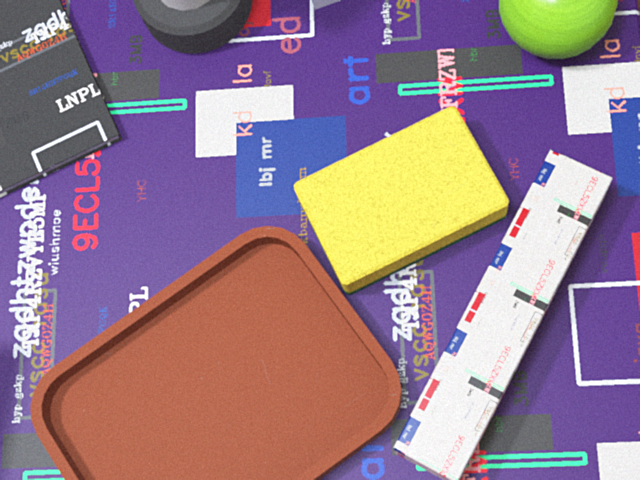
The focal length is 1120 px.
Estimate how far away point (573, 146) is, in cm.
70.9
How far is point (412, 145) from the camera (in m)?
0.688
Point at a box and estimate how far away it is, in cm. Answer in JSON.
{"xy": [502, 317], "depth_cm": 64.6}
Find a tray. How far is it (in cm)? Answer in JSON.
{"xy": [223, 377], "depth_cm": 68.9}
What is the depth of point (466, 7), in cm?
74.3
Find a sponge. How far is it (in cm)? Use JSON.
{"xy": [402, 200], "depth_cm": 67.8}
